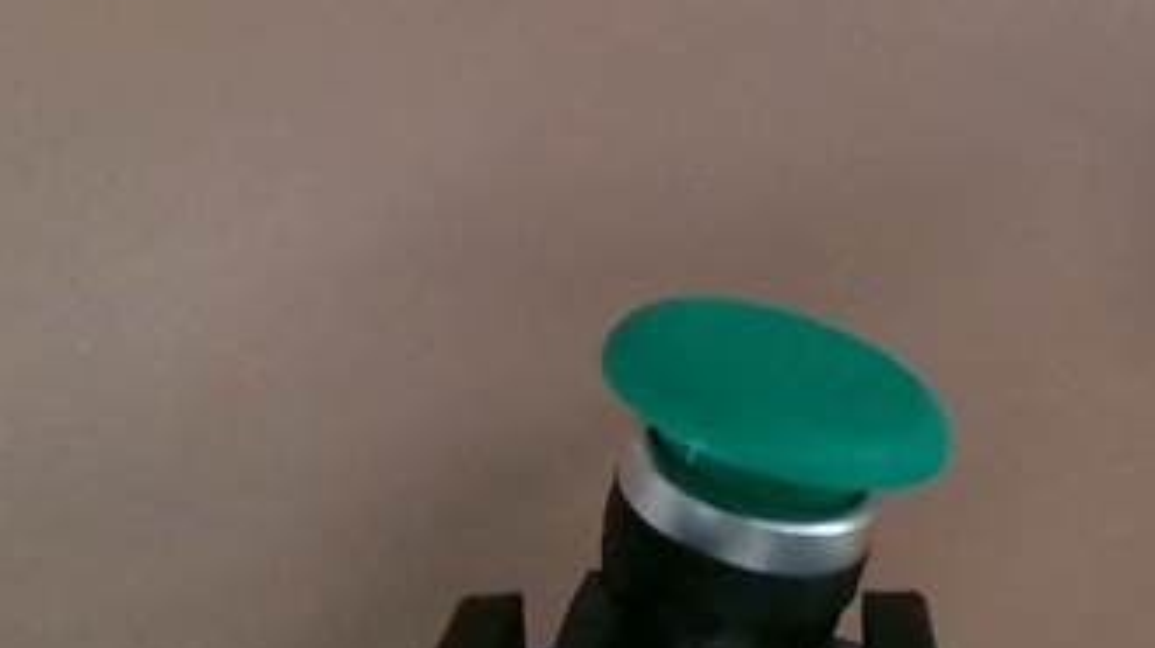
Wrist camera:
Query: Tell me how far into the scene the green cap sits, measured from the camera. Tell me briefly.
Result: It's about 5.7 inches away.
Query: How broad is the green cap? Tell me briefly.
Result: It measures about 1.3 inches.
